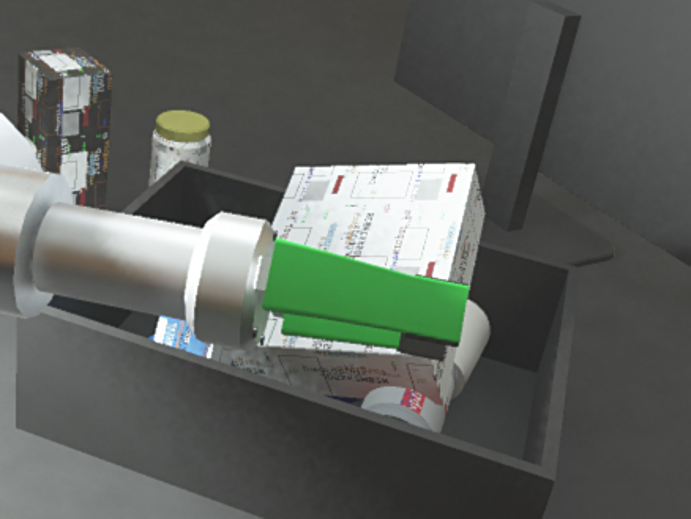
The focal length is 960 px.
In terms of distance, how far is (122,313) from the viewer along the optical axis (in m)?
0.90

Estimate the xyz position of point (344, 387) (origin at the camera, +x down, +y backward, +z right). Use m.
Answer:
(0.097, -0.745, -0.001)

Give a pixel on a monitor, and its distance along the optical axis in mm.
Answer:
[605, 46], 1050 mm

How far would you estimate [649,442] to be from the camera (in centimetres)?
89.8

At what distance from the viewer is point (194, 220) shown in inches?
38.62

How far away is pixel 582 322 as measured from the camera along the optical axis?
1.06 m

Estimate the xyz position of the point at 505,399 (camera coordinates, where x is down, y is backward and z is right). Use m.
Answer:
(0.127, -0.910, 0.145)

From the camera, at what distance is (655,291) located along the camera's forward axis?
114.2cm

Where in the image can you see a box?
[67,119]

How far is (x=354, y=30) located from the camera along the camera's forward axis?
184.8cm

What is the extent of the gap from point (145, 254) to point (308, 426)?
0.29 meters

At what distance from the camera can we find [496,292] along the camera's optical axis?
92.7 cm

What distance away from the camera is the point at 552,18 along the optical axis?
42.03 inches
